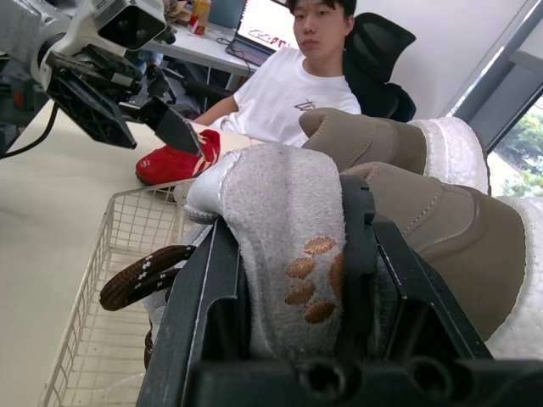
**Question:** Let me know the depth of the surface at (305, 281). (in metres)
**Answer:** About 0.06 metres.

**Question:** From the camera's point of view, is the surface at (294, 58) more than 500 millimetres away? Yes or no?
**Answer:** Yes.

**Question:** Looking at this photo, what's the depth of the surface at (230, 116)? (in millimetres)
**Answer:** About 898 millimetres.

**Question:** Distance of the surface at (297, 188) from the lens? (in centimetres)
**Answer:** About 7 centimetres.

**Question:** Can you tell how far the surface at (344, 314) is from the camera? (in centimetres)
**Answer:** About 7 centimetres.

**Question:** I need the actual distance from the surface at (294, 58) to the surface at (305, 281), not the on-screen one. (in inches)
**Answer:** About 36 inches.

